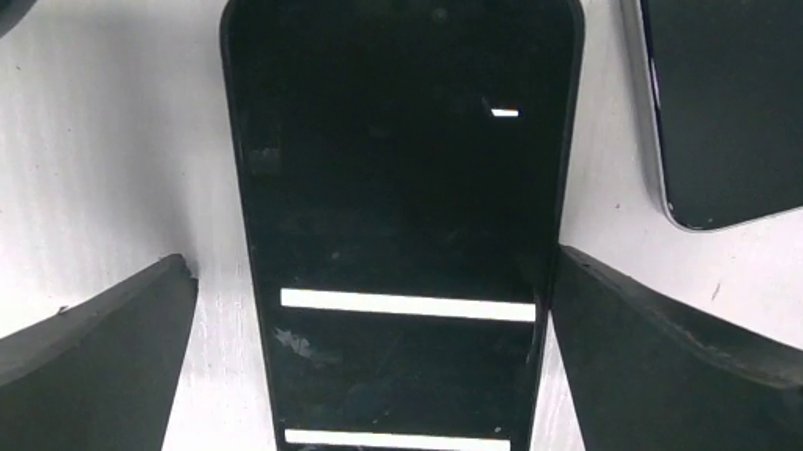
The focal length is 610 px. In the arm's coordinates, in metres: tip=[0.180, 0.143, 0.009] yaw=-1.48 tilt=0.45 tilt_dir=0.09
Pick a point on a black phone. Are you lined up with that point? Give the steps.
Black phone: at (401, 229)
Spot straight below the gripper: (368, 262)
Gap right in the picture ≈ 0.008 m
Gap up in the picture ≈ 0.009 m
Picture right, in the arm's axes = (cos(yaw), sin(yaw)) = (cos(-1.48), sin(-1.48)) = (0.091, -0.996)
Picture up, in the arm's axes = (-sin(yaw), cos(yaw)) = (0.996, 0.091)
Move = gap right × picture right + gap up × picture up = 0.008 × (0.091, -0.996) + 0.009 × (0.996, 0.091) = (0.010, -0.007) m
Goal = tip + move = (0.180, 0.143) + (0.010, -0.007) = (0.190, 0.136) m
Distance to move = √(0.010² + (-0.007)²) = 0.012 m
Lined up (within 0.02 m)? 0.012 < 0.02, so yes
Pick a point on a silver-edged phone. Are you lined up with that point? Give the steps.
Silver-edged phone: at (748, 10)
Spot straight below the gripper: (368, 262)
Gap right in the picture ≈ 0.076 m
Gap up in the picture ≈ 0.060 m
Picture right, in the arm's axes = (cos(yaw), sin(yaw)) = (cos(-1.48), sin(-1.48)) = (0.091, -0.996)
Picture up, in the arm's axes = (-sin(yaw), cos(yaw)) = (0.996, 0.091)
Move = gap right × picture right + gap up × picture up = 0.076 × (0.091, -0.996) + 0.060 × (0.996, 0.091) = (0.067, -0.070) m
Goal = tip + move = (0.180, 0.143) + (0.067, -0.070) = (0.247, 0.073) m
Distance to move = √(0.067² + (-0.070)²) = 0.097 m
Lined up (within 0.02 m)? 0.097 ≥ 0.02, so no
